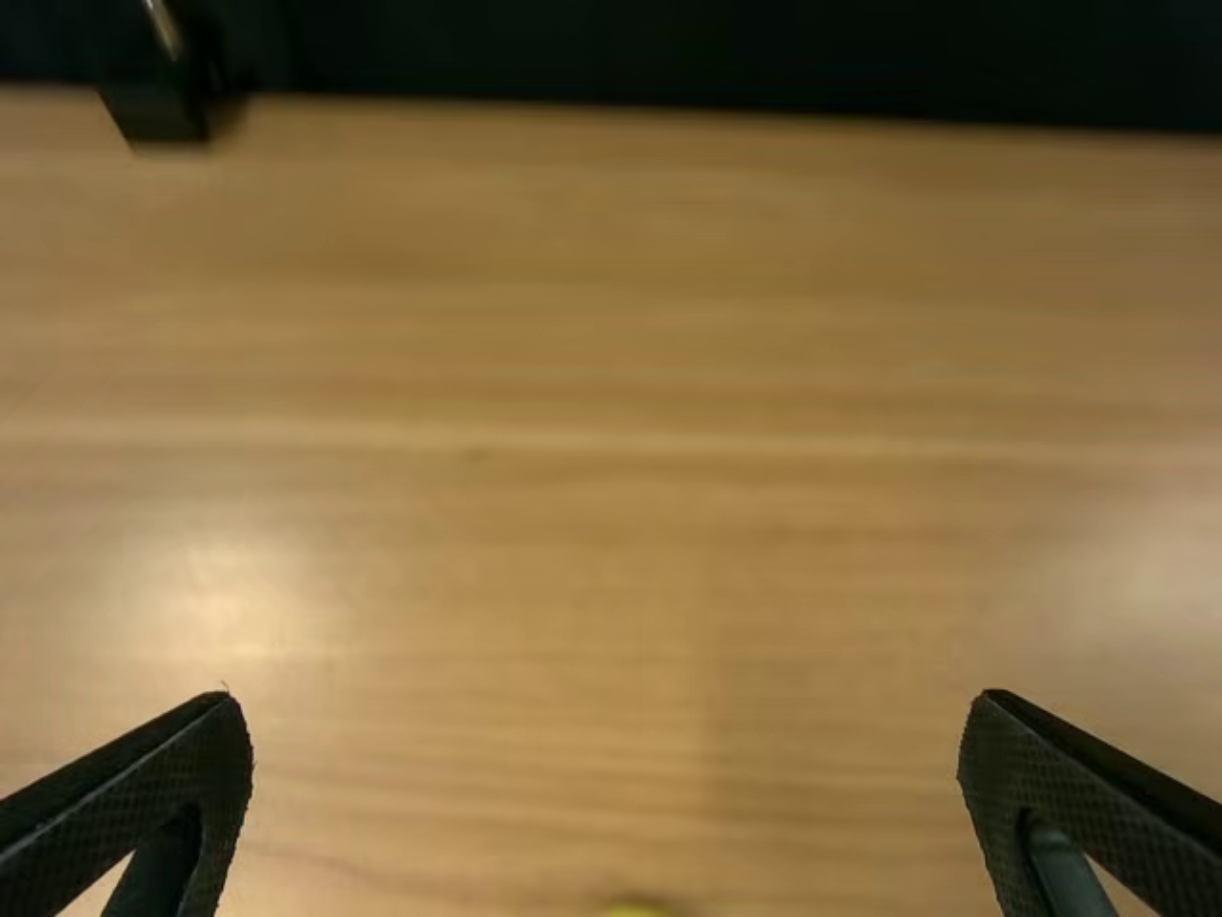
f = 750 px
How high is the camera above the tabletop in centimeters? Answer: It's 28.3 cm up.
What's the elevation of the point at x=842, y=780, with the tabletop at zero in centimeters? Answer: Its height is 0.0 cm.
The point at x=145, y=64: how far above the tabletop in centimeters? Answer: Its height is 3.3 cm.
